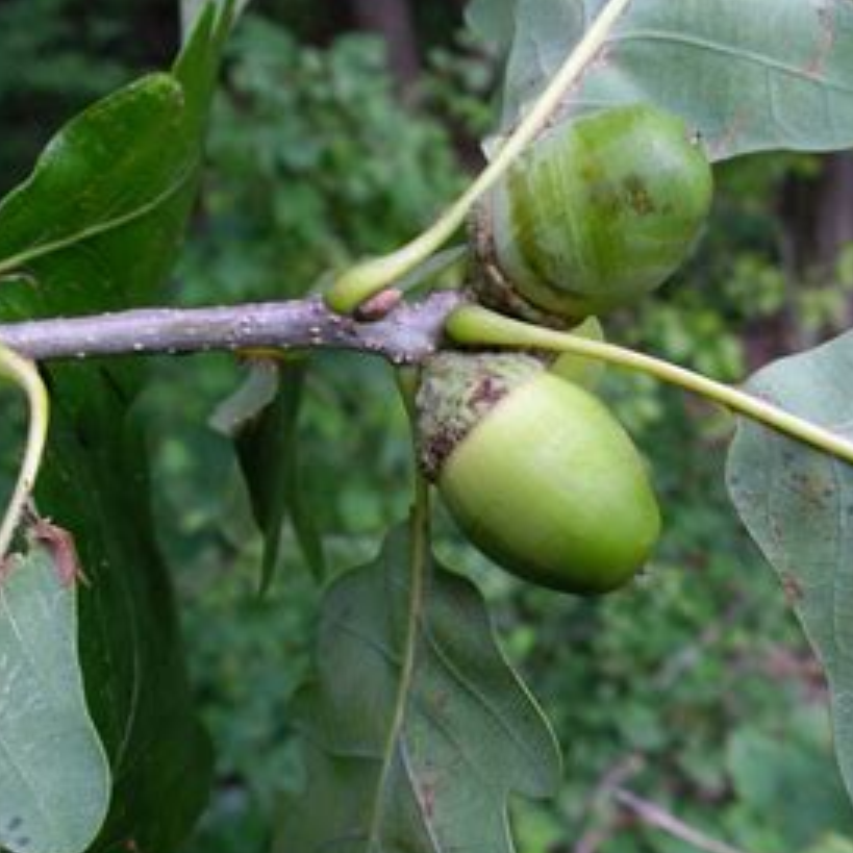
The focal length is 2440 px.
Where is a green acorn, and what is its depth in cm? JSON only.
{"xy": [535, 473], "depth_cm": 20.2}
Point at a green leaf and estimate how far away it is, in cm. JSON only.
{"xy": [114, 182], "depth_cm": 21.8}
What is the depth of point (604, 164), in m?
0.21
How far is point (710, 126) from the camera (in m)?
0.23
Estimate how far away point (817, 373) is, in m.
0.21
